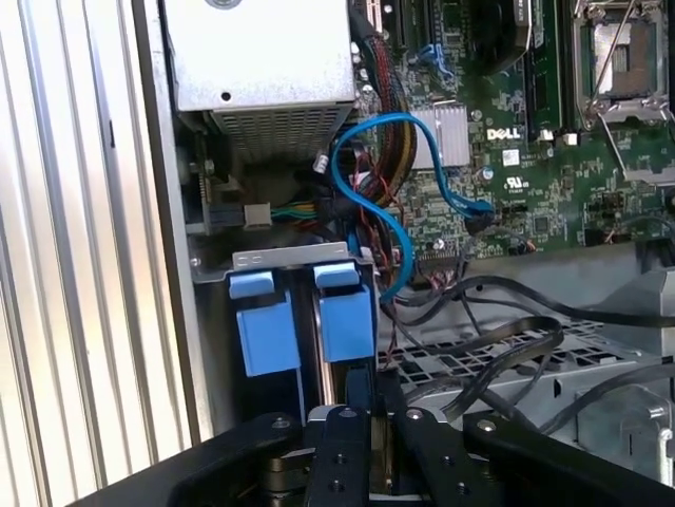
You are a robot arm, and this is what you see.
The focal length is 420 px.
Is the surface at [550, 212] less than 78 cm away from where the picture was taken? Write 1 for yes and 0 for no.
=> 1
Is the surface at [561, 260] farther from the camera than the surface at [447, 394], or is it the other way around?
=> I think the surface at [561, 260].
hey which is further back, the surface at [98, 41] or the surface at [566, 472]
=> The surface at [98, 41], by depth.
